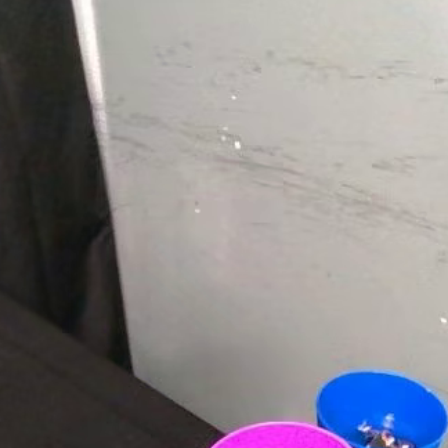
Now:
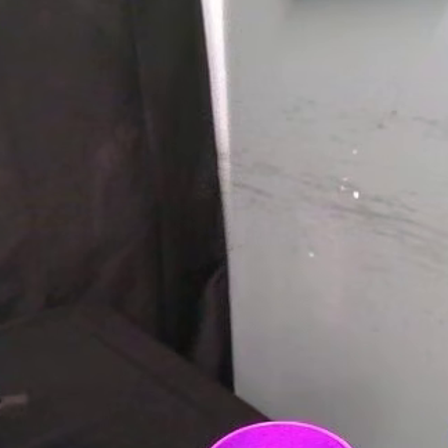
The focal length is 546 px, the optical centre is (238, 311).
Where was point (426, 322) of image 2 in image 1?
[314, 277]
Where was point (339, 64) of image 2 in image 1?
[212, 0]
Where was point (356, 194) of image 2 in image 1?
[237, 144]
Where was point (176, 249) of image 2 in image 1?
[51, 210]
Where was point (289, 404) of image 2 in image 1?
[186, 368]
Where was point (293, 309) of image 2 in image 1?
[183, 269]
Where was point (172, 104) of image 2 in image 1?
[32, 45]
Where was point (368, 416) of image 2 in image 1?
[264, 376]
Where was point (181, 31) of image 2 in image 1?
out of view
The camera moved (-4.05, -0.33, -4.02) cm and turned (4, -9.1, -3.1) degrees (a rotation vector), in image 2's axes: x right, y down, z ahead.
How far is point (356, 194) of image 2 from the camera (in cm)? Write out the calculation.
In image 1: (237, 144)
Lens distortion: small
With the camera's turn undone = (237, 144) rotated by (-4, 9.1, 3.1) degrees = (332, 186)
Disparity in x = 332 - 356 = -24 px
Pixels from centre = 332 - 238 = 94 px
Depth = (focal length * move right - pixels from centre * move ahead) / disparity = (546 * (-4.05) - 94 * (-4.02)) / (-24) = (-2211.3 - (-377.88)) / (-24) = -1833.42 / (-24) = 76.4 cm
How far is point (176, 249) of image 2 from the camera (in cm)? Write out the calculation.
In image 1: (51, 210)
Lens distortion: small
With the camera's turn undone = (51, 210) rotated by (-4, 9.1, 3.1) degrees = (149, 245)
Disparity in x = 149 - 176 = -27 px
Pixels from centre = 149 - 238 = -89 px
Depth = (focal length * move right - pixels from centre * move ahead) / disparity = (546 * (-4.05) - (-89) * (-4.02)) / (-27) = (-2211.3 - 357.78) / (-27) = -2569.08 / (-27) = 95.2 cm
